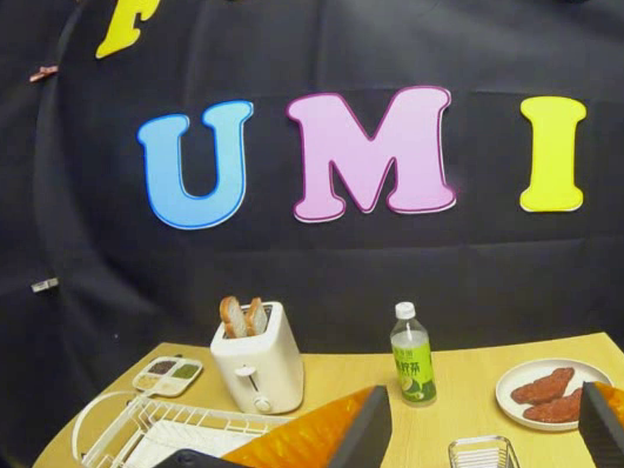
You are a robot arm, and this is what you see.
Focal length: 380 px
<question>please estimate depth for point (x=292, y=22)
Tell me briefly.</question>
<answer>I'd say 77 centimetres.</answer>
<question>Which object lies further away from the lens, point (x=559, y=164) or point (x=586, y=379)? Tell me briefly.</question>
<answer>Probably point (x=559, y=164).</answer>
<question>Point (x=188, y=252) or point (x=543, y=282), farther from camera? Tell me briefly.</question>
<answer>My answer is point (x=188, y=252).</answer>
